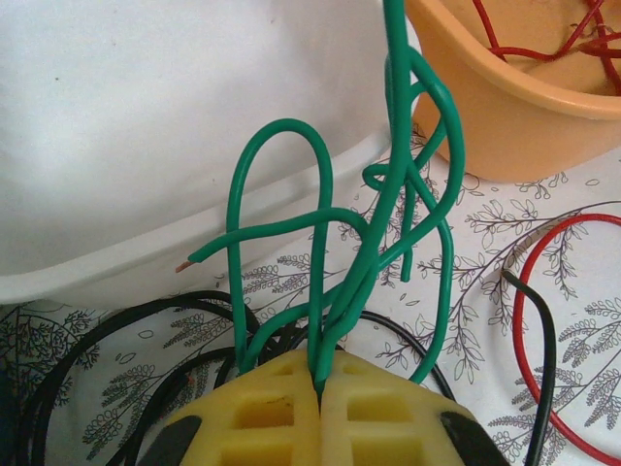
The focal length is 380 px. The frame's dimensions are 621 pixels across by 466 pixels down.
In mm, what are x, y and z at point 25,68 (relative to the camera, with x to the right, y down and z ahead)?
(-146, -84, 190)

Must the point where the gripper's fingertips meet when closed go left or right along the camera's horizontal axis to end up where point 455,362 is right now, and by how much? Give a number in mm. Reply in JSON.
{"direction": "right", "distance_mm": 52}

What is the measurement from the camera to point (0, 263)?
12.2 cm

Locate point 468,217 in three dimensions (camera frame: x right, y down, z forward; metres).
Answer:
(0.068, -0.007, 0.166)

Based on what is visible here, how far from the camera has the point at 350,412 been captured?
72 mm

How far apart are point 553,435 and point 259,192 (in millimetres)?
133

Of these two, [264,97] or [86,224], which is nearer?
[86,224]

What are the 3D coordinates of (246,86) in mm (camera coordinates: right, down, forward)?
(-34, -74, 190)

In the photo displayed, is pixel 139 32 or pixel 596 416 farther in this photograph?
pixel 139 32

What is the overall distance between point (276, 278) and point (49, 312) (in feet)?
0.291

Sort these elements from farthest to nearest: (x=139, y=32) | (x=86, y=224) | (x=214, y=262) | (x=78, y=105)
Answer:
(x=139, y=32), (x=78, y=105), (x=86, y=224), (x=214, y=262)

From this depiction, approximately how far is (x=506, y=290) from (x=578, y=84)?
0.124 metres

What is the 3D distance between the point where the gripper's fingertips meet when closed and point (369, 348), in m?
0.053

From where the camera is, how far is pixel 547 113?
11.5 cm

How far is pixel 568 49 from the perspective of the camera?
20.5 cm

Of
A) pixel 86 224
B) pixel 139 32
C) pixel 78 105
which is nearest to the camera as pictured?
pixel 86 224

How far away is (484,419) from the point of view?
13.4 cm

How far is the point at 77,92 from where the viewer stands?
0.186 metres

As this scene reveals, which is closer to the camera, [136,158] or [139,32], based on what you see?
[136,158]

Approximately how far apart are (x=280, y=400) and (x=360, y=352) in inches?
2.97

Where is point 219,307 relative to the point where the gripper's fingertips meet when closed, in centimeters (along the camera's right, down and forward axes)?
(-3.8, -0.6, 5.2)

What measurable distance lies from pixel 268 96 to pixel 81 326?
0.430 feet

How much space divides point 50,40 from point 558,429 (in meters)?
0.291

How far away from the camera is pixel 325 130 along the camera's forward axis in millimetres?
180

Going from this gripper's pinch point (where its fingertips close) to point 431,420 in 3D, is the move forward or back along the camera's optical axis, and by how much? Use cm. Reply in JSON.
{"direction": "back", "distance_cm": 3.2}

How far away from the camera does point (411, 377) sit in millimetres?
124

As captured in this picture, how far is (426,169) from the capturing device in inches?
6.94
